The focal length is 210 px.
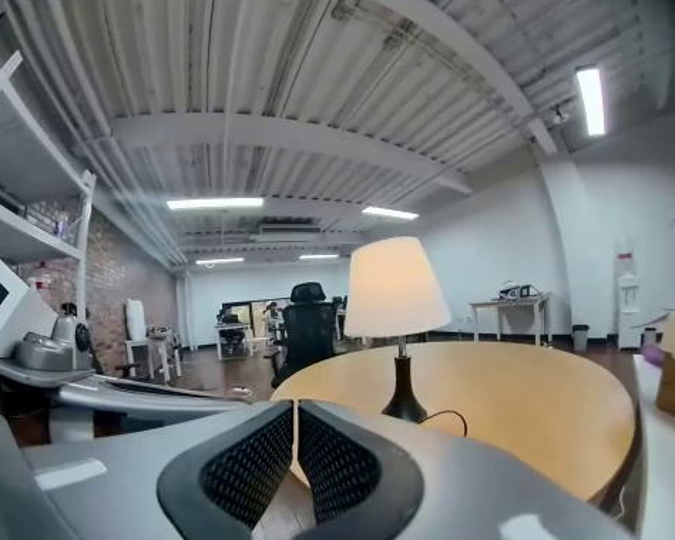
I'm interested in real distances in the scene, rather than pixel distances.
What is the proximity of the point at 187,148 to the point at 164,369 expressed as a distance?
2.932 m

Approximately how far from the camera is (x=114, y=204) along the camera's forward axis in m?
1.939

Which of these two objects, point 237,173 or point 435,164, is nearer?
point 237,173

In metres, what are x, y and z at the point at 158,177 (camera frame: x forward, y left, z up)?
(2.227, 2.390, 1.372)

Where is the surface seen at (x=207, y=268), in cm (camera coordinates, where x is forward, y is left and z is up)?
(447.9, 307.3, 8.3)

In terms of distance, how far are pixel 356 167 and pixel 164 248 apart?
4.081 m

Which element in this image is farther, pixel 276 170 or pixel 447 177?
pixel 447 177

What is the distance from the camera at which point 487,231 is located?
3.473m

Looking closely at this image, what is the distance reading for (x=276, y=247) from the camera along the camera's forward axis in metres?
5.000

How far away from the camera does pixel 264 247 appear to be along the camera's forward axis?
4883mm

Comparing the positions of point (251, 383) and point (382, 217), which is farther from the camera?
point (382, 217)

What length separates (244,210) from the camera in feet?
11.637

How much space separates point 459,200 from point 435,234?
819 millimetres

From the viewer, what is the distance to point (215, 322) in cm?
445.9

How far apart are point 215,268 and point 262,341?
2.103 m

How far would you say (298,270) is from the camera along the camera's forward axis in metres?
5.168

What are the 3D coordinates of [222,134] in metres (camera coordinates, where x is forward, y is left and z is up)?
(1.746, 1.062, 1.373)

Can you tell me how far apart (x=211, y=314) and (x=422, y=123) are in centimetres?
537.5

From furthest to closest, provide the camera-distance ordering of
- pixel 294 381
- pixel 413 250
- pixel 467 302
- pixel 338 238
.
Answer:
pixel 338 238
pixel 467 302
pixel 294 381
pixel 413 250

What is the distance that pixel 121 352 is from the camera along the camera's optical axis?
1735 mm

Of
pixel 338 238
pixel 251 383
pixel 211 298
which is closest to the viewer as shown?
pixel 251 383

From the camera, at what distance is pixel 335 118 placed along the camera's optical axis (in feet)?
7.261

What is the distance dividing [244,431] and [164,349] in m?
3.247
